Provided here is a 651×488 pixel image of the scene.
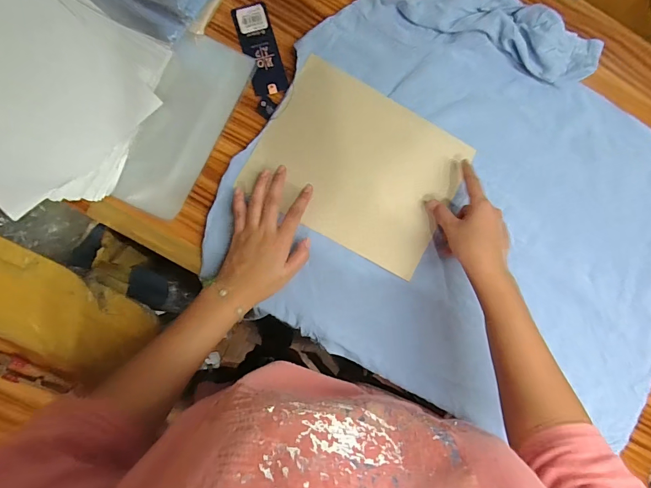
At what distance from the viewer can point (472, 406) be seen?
0.475m

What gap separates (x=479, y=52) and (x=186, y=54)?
0.391 meters

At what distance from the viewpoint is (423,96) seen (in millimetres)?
520

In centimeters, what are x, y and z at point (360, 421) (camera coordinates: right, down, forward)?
(2.4, 12.1, 25.6)

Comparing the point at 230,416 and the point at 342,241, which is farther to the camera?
the point at 342,241

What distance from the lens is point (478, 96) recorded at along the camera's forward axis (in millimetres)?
523

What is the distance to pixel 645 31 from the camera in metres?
0.528

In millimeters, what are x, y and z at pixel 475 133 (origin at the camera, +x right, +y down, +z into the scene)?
(214, -158, 525)

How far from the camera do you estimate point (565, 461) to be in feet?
1.003

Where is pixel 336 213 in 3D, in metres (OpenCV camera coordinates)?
(0.015, -0.039, 0.485)

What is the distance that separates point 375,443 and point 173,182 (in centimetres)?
38.1

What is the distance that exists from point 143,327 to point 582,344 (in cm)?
57.5

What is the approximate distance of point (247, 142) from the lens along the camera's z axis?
476 millimetres

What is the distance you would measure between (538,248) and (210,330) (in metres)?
0.431

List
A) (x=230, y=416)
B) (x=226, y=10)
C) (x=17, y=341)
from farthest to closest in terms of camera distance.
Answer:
(x=226, y=10), (x=17, y=341), (x=230, y=416)

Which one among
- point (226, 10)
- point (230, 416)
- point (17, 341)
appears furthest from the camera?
point (226, 10)

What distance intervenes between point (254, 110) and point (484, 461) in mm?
439

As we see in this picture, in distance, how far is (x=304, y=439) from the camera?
0.736ft

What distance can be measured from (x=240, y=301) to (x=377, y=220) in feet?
0.656

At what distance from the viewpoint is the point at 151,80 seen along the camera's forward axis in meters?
0.457

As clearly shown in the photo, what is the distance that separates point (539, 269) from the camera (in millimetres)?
498

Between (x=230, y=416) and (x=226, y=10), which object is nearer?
(x=230, y=416)
